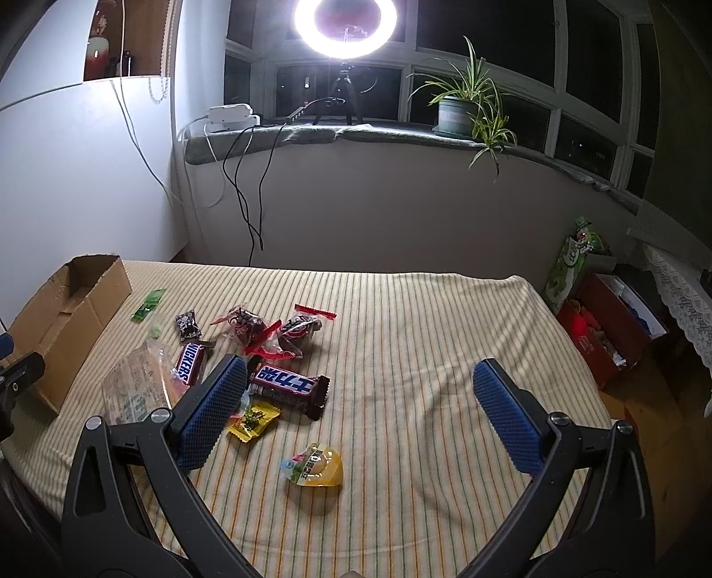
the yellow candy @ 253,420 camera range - 19.7 cm
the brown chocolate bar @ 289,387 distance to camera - 21.9 cm
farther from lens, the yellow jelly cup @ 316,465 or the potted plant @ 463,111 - the potted plant
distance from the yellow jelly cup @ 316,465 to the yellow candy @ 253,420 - 6.9 cm
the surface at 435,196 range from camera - 63.3 cm
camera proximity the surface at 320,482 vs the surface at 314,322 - the surface at 320,482
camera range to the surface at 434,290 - 37.2 cm
